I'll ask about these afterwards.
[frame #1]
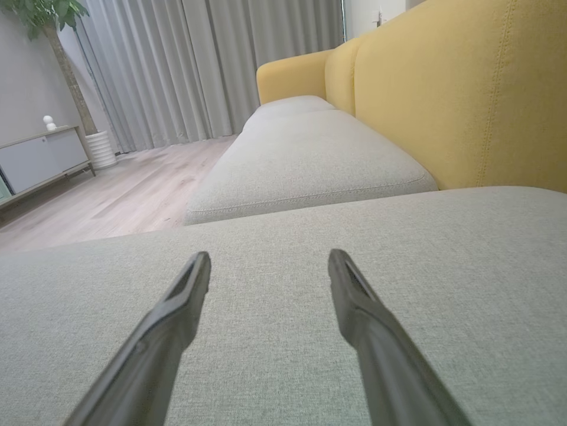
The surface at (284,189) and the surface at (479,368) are 48.3 cm apart.
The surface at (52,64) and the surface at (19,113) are 74.0 cm apart.
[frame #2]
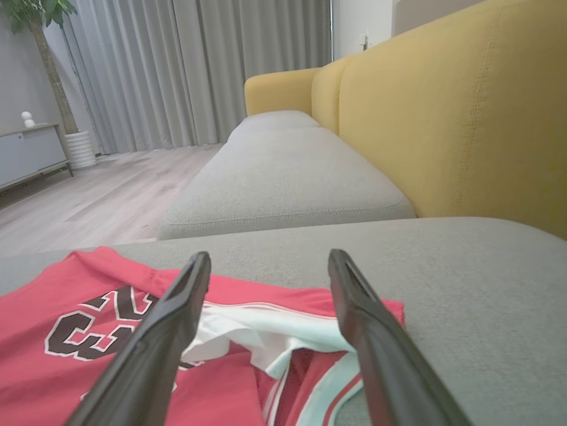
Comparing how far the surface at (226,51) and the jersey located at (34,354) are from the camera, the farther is the surface at (226,51).
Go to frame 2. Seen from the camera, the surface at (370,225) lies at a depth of 44.3 cm.
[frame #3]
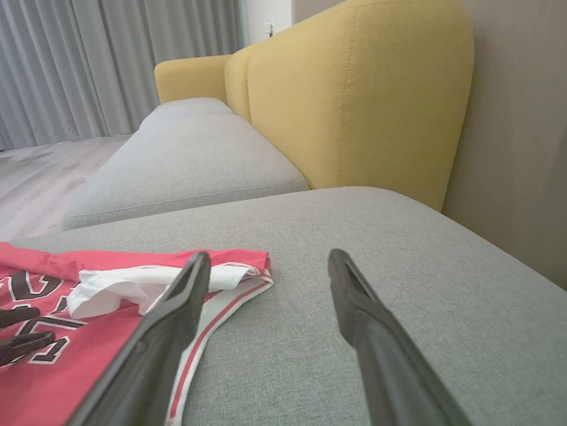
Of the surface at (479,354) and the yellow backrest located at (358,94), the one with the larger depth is the yellow backrest located at (358,94).
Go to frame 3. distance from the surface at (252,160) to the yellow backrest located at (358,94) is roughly 29.3 cm
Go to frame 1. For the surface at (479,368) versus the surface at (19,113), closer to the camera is the surface at (479,368).
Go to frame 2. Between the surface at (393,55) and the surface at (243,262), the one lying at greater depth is the surface at (393,55).
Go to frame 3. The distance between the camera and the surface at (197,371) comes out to 19.9 cm.
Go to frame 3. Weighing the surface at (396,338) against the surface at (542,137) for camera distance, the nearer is the surface at (396,338).
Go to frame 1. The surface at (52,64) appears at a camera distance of 281.7 cm.
